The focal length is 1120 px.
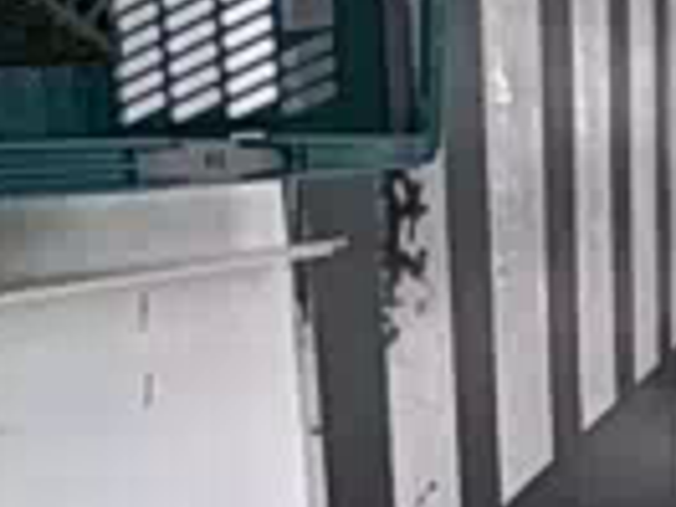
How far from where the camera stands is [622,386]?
469.4 cm

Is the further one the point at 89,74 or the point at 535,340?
the point at 535,340

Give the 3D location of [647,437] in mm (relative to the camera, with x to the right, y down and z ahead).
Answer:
(1488, 881, 5149)

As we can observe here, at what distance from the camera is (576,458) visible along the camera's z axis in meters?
4.008

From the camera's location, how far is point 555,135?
12.411 feet

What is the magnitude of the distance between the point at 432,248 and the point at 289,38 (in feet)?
7.730

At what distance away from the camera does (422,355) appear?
2743 mm

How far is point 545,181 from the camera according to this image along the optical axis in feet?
12.005

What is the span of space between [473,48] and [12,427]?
2.737 metres

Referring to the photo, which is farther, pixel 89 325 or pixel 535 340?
pixel 535 340

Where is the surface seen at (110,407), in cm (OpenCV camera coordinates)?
(-10.0, 7.1, 52.2)

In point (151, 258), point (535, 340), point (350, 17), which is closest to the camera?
point (350, 17)

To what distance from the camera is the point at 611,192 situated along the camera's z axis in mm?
4484

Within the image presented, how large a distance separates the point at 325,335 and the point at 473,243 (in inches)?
34.92

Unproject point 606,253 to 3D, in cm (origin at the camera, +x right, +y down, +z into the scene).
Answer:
(109.0, -0.5, 442.9)

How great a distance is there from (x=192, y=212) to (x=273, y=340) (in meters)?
0.097

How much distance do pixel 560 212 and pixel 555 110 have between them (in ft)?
1.136

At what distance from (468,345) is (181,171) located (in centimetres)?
276.3

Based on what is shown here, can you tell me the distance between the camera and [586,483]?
4163 millimetres

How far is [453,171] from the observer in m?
2.946

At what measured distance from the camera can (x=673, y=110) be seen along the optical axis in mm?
5704

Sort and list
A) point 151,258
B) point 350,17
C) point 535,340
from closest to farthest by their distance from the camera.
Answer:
point 350,17 < point 151,258 < point 535,340

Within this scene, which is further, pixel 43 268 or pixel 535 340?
pixel 535 340
